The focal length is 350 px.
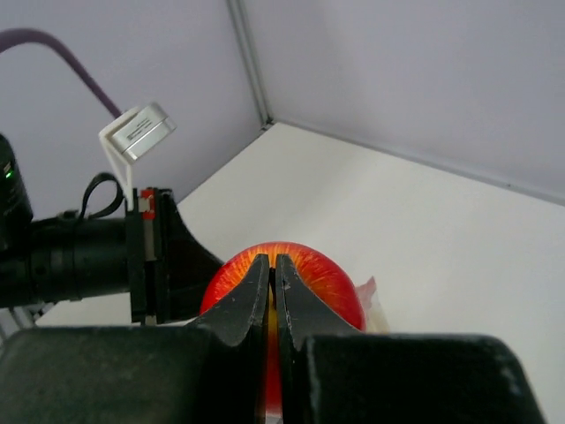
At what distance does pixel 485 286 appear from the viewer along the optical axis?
0.505 metres

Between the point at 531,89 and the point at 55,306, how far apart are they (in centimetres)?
90.1

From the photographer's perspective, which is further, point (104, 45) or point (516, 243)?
point (104, 45)

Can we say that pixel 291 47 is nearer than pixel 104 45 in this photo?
No

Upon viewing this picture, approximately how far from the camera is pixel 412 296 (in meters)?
0.517

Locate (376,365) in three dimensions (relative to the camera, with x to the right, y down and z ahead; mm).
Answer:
(9, 14, 32)

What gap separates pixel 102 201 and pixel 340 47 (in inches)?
23.08

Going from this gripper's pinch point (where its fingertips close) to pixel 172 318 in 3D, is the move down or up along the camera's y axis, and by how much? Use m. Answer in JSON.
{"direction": "down", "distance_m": 0.057}

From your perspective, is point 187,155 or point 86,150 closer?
point 86,150

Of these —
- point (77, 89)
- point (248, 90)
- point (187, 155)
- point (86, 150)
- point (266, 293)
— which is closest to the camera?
point (266, 293)

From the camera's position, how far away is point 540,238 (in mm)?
540

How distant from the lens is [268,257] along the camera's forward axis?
5.66 inches

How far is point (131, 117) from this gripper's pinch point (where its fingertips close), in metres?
0.164

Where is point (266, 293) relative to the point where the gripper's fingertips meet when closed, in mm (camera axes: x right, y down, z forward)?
(-1, 3, -49)

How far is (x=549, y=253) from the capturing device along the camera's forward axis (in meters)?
0.520

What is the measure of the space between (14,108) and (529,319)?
84.2 cm

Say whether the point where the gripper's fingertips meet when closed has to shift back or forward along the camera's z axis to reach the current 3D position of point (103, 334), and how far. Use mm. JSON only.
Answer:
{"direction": "back", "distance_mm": 116}

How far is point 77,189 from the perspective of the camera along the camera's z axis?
68.2 centimetres

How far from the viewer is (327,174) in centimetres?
75.2

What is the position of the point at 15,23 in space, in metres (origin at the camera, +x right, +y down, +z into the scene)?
(-0.411, -0.295, 0.528)

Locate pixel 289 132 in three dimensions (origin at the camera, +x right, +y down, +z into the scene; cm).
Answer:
(1.7, -21.2, 89.7)

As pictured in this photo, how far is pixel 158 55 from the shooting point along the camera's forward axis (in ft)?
2.315

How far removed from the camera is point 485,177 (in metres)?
0.657

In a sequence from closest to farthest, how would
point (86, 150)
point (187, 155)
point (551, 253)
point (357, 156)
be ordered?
1. point (551, 253)
2. point (86, 150)
3. point (357, 156)
4. point (187, 155)

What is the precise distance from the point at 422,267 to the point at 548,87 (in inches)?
12.80

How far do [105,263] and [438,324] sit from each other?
43.6 centimetres

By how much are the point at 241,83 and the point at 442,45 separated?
1.623ft
